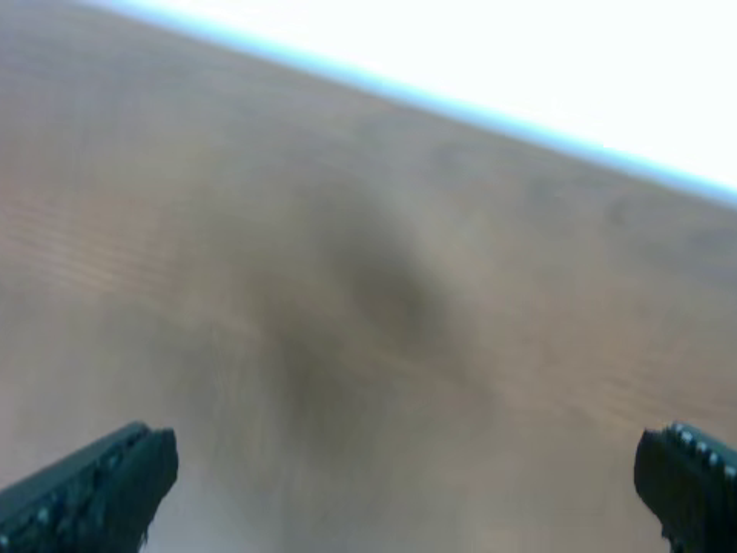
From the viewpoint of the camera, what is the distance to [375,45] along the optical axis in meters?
0.54

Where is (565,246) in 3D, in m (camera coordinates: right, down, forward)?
(0.207, -0.031, 0.507)

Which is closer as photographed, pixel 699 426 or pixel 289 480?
pixel 289 480

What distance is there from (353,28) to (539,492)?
48.1 cm

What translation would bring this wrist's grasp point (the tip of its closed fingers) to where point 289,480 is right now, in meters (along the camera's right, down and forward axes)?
(-0.062, 0.109, 0.260)

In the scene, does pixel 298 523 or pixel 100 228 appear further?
pixel 100 228

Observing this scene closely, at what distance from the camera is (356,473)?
363 mm

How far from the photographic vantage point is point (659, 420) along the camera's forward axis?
0.42 m

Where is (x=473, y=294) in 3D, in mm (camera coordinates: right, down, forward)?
(98, 16, 457)

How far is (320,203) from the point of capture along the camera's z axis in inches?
18.84

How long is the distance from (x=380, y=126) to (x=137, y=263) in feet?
0.92

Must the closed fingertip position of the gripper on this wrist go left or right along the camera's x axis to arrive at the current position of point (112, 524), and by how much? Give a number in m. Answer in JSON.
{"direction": "left", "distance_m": 0.049}

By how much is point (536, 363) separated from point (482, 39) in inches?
13.12

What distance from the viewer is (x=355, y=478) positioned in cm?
36.2

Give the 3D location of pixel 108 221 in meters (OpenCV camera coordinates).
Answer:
(-0.215, -0.045, 0.432)

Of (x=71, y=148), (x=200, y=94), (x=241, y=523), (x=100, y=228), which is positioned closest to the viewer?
(x=241, y=523)

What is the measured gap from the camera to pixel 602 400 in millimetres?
425

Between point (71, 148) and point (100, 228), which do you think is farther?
point (71, 148)

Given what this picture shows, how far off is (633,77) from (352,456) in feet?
1.55

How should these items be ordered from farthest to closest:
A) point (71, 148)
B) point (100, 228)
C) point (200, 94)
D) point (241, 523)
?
point (200, 94) > point (71, 148) > point (100, 228) > point (241, 523)

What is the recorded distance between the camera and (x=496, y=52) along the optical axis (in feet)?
1.69

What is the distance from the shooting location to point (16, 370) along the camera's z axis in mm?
362

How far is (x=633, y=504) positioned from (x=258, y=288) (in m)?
0.35

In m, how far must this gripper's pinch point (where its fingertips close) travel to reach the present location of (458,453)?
0.31

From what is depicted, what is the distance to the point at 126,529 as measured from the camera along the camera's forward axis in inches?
3.45

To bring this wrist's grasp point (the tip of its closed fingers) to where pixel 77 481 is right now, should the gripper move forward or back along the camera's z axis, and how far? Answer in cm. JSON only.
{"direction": "back", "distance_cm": 2.0}

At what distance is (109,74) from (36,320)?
266mm
